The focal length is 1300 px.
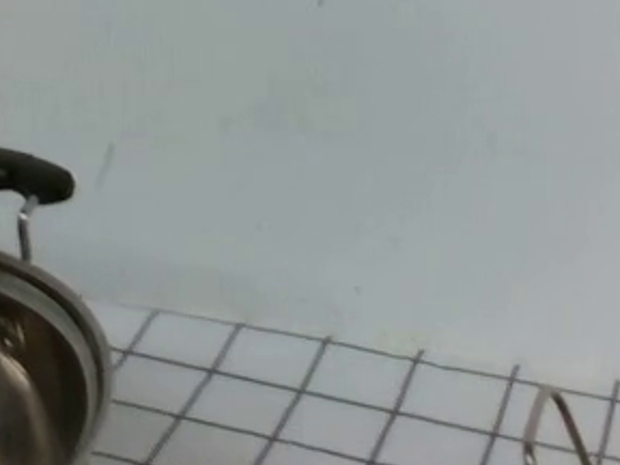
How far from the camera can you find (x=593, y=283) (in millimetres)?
620

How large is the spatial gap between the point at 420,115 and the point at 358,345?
0.152 m

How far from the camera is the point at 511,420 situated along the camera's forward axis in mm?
654

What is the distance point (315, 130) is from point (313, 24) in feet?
0.175

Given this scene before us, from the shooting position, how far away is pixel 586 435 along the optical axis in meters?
0.642

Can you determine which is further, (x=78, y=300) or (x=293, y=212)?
(x=293, y=212)

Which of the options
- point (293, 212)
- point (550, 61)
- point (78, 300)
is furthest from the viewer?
point (293, 212)

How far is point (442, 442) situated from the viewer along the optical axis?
2.095 feet

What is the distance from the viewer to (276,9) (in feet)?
1.933

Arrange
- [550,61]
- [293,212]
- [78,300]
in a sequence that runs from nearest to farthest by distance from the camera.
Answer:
[78,300] < [550,61] < [293,212]

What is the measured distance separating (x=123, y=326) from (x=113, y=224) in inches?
2.48

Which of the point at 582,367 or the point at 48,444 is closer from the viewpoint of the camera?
the point at 48,444

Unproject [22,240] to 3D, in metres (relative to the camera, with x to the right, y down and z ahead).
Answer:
(-0.119, 0.003, 0.534)

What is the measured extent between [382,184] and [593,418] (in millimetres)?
156

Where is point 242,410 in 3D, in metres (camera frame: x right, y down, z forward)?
(-0.034, 0.089, 0.657)

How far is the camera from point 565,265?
619 millimetres

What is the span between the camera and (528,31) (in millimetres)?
563

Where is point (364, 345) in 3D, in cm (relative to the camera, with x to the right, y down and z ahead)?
(2.9, 6.0, 69.4)

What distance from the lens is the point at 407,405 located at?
26.08 inches

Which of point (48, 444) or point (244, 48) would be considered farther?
point (244, 48)

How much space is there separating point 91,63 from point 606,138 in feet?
0.797

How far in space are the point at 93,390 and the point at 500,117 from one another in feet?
0.796

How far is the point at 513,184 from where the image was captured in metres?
0.603
